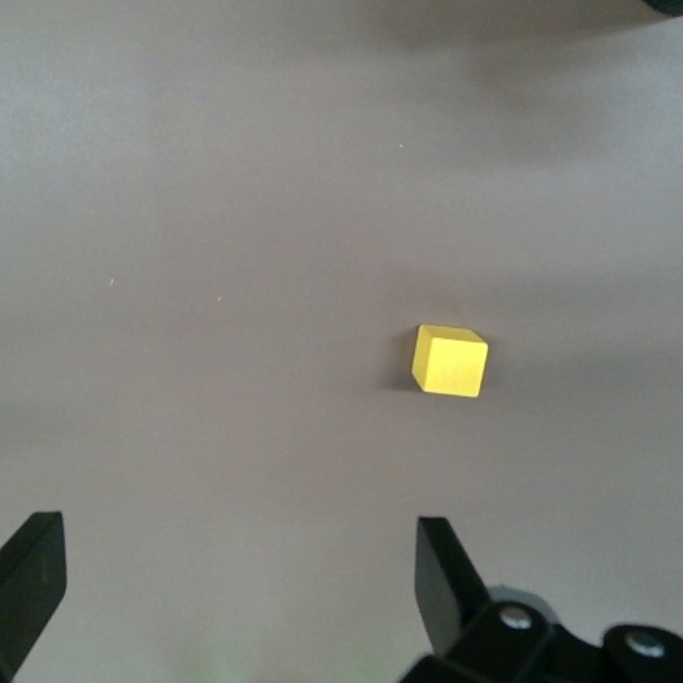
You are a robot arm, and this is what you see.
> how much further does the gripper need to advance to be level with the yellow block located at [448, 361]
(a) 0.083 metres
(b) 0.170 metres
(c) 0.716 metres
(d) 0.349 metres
d
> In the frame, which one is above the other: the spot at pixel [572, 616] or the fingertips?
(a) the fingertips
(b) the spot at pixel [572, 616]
a
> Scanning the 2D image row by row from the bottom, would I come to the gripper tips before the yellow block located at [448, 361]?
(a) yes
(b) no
a
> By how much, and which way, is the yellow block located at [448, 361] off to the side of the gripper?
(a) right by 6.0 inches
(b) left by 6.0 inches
a
